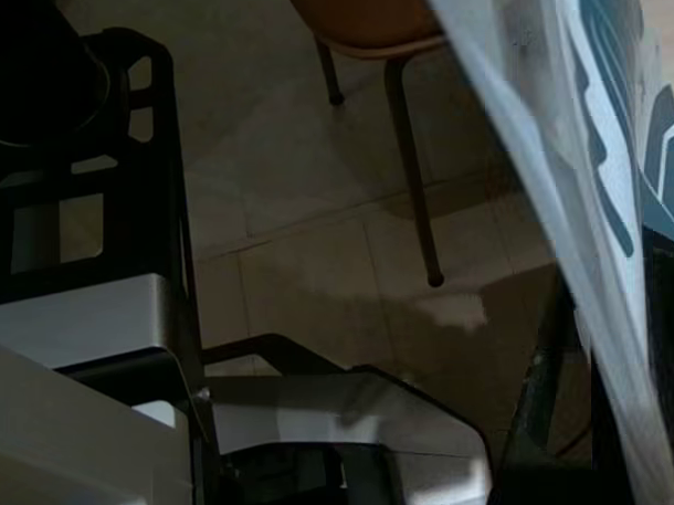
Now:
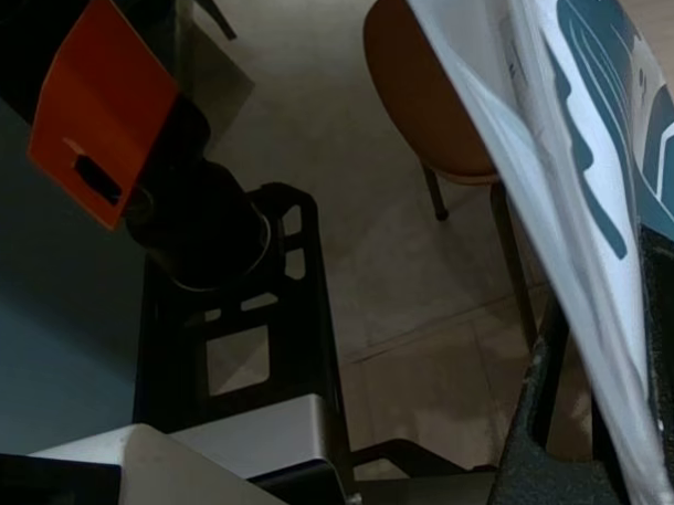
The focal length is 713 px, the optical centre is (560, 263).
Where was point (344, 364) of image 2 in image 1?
[208, 250]
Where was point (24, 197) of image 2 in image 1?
out of view
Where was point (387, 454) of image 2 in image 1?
[258, 350]
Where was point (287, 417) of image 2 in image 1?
[118, 298]
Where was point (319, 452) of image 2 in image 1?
[159, 340]
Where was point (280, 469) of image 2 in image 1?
[103, 358]
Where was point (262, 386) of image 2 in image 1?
[92, 261]
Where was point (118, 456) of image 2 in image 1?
out of view
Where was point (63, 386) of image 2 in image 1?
out of view
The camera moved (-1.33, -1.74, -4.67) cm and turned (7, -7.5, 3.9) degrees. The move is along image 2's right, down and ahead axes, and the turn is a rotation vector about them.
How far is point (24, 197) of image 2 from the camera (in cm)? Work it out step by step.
Match in image 1: out of view, so can't triangulate
Depth by eye ≈ 98.2 cm
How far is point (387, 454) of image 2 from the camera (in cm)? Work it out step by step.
Match in image 1: (258, 350)
Lens distortion: small
Corrected for the turn = (258, 350) rotated by (-7, 7.5, -3.9) degrees = (366, 451)
Parallax in x = 366 - 387 = -21 px
Pixels from centre = 366 - 560 = -194 px
Depth = (focal length · move right - pixels from centre · move ahead) / parallax = (713 · (-1.33) - (-194) · (-4.67)) / (-21) = (-948.29 - 905.98) / (-21) = -1854.27 / (-21) = 88.3 cm
